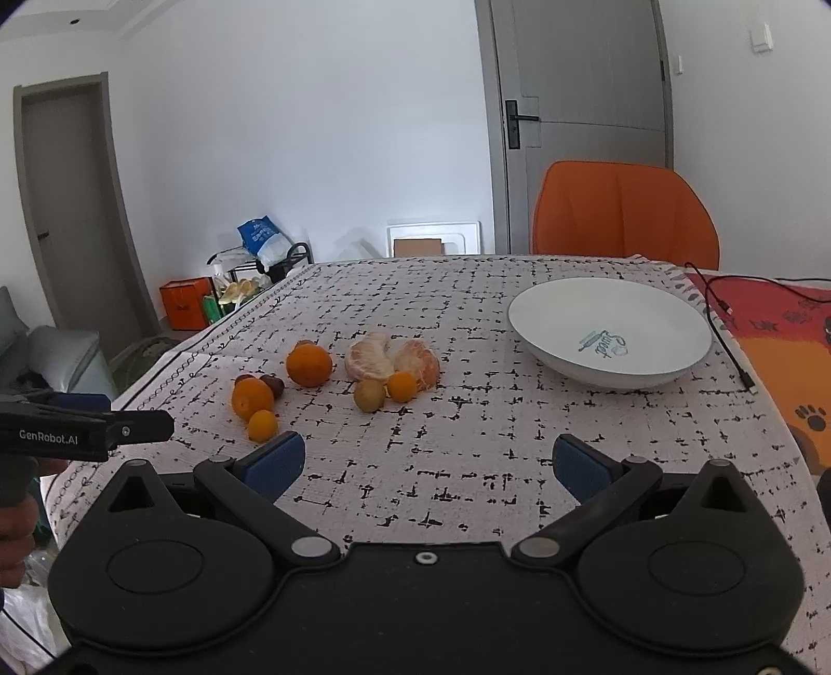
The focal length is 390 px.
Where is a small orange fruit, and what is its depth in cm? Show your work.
Position in the image: (402, 388)
Edge pixels: (391, 376), (413, 398)
Size in pixels = sqrt((413 - 391)^2 + (398 - 376)^2) = 31 px
Real size: about 2.6 cm
Depth = focal length * real size / size in pixels = 390 * 2.6 / 31 = 32.7 cm
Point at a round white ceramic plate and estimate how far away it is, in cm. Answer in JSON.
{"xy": [610, 334], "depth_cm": 37.4}
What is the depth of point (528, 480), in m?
0.233
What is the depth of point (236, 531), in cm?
5.6
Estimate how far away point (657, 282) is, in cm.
48.7
